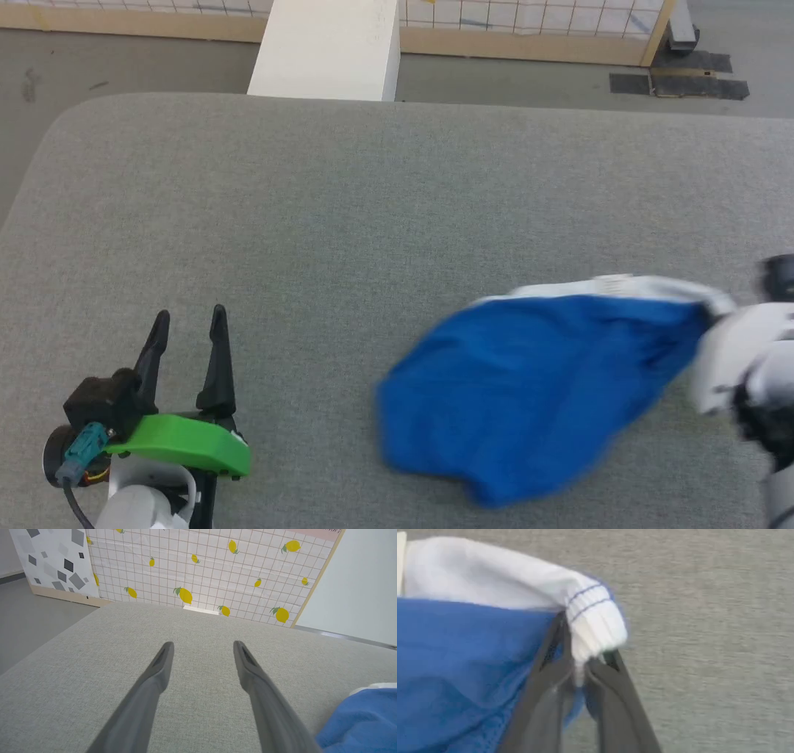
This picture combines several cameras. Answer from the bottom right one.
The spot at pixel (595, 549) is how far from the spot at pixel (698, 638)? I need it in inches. 2.6
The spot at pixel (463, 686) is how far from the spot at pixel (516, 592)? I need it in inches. 1.9
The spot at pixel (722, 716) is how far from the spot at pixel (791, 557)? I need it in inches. 3.5
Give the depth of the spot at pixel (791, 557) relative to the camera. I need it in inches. 6.7
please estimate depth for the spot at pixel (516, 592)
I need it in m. 0.130
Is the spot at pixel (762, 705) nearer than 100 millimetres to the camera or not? No
